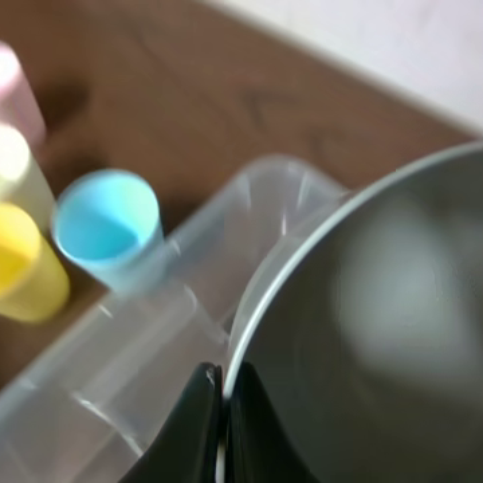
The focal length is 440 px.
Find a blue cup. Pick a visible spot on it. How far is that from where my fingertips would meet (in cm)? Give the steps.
Where the fingertips would meet: at (219, 399), depth ≈ 9.5 cm
Blue cup: at (106, 223), depth ≈ 34.8 cm
Forward = object depth − fingertip depth = 34.8 − 9.5 = 25.3 cm
Right of the fingertips ≈ -9.1 cm
Down from the fingertips ≈ -4.8 cm
Total distance = √(forward² + right² + down²) = √(25.3² + (-9.1)² + (-4.8)²) = 27.3 cm
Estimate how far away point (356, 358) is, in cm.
13.6
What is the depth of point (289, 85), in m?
0.468
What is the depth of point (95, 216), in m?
0.338
